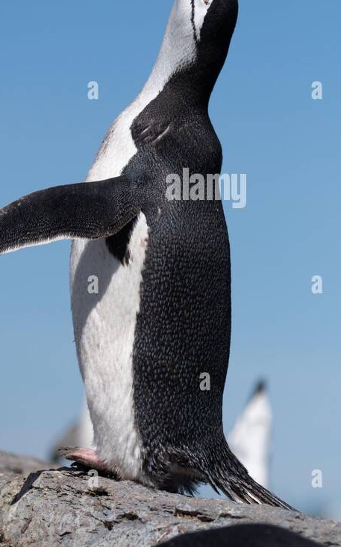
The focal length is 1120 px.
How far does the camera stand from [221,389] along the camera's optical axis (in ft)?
18.6

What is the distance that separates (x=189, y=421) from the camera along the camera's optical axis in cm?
541

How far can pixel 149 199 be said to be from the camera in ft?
17.6

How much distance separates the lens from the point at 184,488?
5376 millimetres

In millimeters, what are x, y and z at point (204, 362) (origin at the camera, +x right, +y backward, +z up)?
(164, -5499, -432)

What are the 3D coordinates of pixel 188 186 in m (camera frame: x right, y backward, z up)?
(0.09, -5.50, 0.43)

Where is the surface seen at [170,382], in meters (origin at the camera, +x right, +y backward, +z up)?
(0.00, -5.35, -0.51)

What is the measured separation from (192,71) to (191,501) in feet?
7.18

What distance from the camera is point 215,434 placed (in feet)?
18.2

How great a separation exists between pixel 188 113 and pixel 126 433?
165cm

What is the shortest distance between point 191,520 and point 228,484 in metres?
0.74

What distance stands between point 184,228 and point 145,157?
16.2 inches

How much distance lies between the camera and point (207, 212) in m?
5.53

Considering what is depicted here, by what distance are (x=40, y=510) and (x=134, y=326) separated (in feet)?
3.08

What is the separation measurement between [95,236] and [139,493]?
118 cm

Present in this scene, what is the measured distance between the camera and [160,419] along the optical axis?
531 centimetres

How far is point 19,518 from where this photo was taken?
5248mm

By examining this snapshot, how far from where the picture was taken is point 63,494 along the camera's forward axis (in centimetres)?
521
